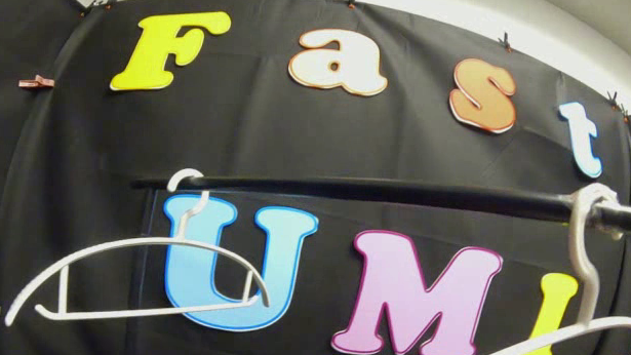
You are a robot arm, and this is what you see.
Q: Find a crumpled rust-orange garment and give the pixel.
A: This image doesn't seem to have a crumpled rust-orange garment in it.
Q: Not the pixel distance, the real one: how far is the surface at (230, 195) from the surface at (28, 191) (inches)? Tell me briefly.
A: Straight line: 22.0 in.
Q: Where in the image can you see a black rail?
A: (431, 200)
